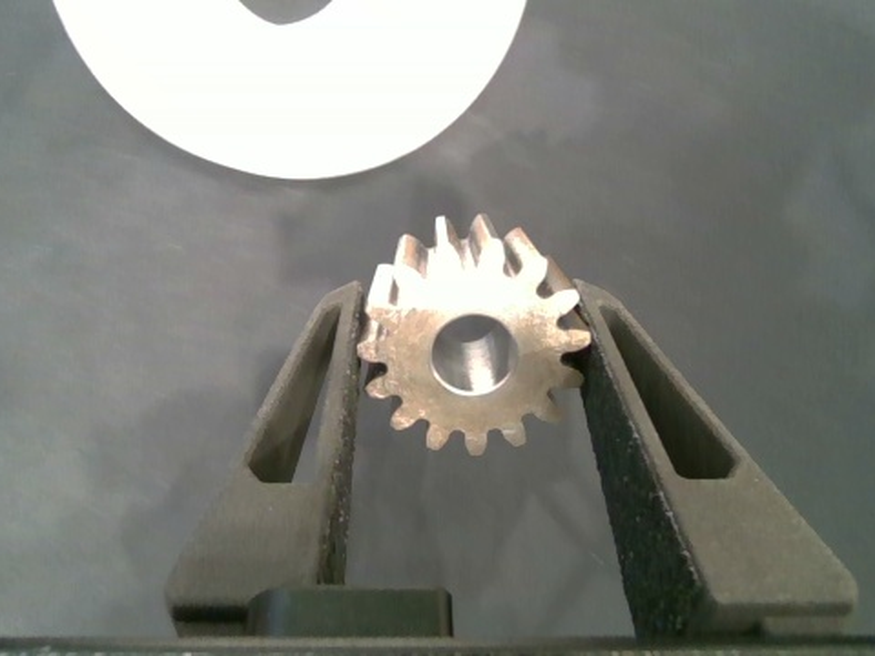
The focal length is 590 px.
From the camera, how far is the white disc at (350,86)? About 18.1 cm.
